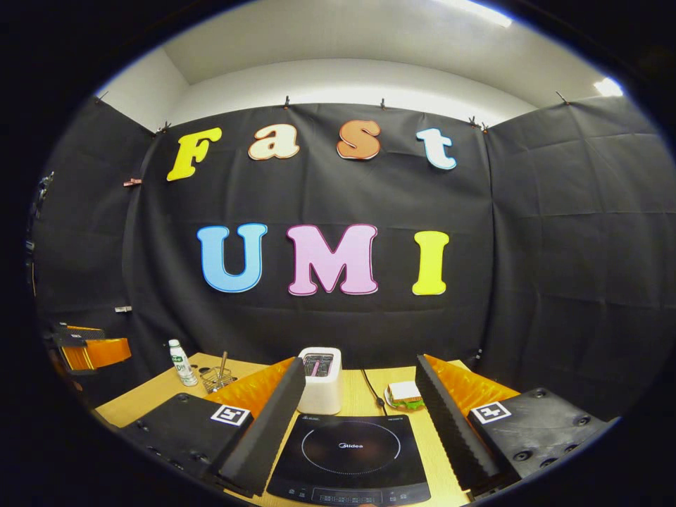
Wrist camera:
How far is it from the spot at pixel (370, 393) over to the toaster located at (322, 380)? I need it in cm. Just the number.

23.2

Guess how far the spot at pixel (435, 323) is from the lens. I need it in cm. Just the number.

91.0

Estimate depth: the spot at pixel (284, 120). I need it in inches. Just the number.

37.5

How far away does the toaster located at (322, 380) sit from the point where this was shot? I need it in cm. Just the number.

47.7

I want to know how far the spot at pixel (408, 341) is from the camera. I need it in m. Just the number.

0.905

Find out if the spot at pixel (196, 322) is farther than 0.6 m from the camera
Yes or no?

Yes.

